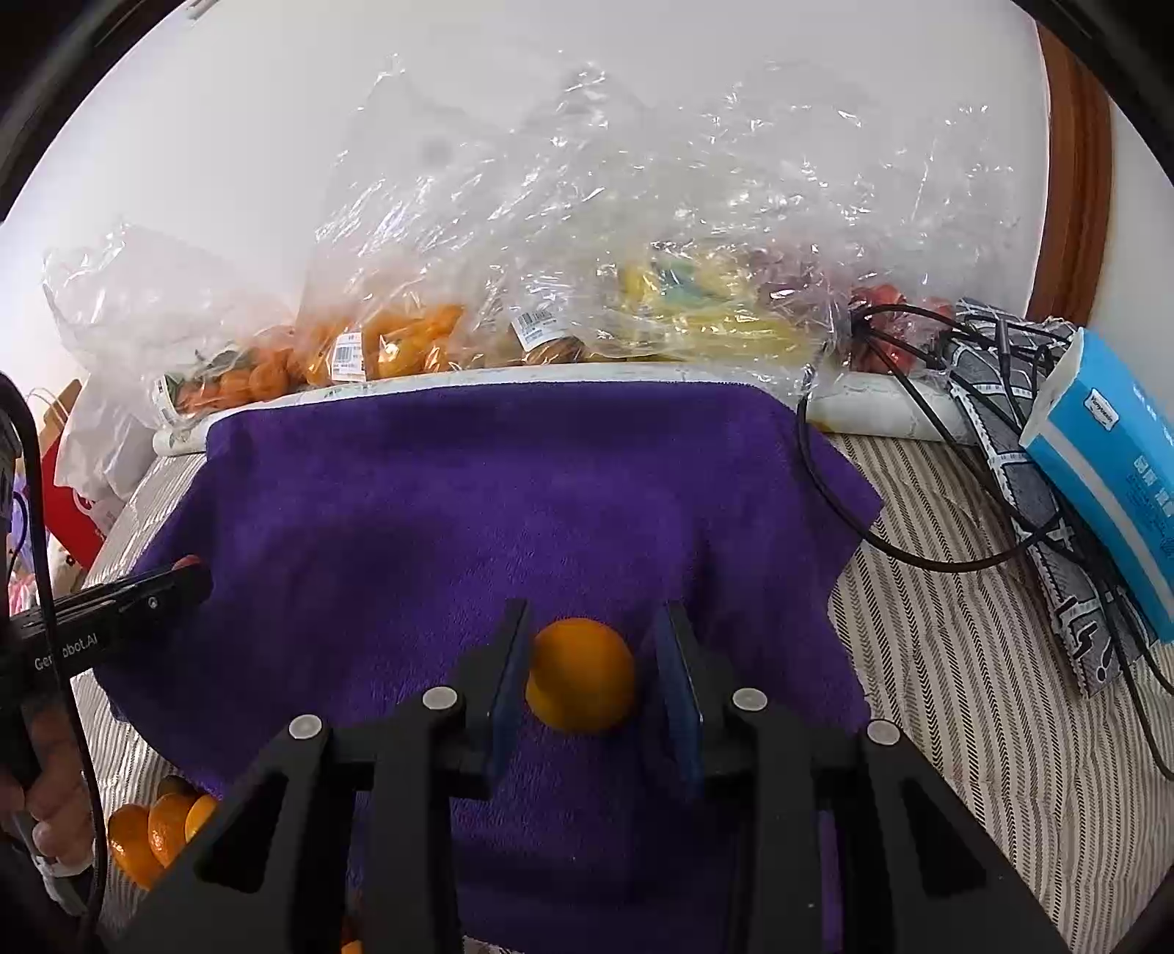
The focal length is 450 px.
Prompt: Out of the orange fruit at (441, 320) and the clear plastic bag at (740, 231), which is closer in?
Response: clear plastic bag

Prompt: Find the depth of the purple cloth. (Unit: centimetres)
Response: 19.4

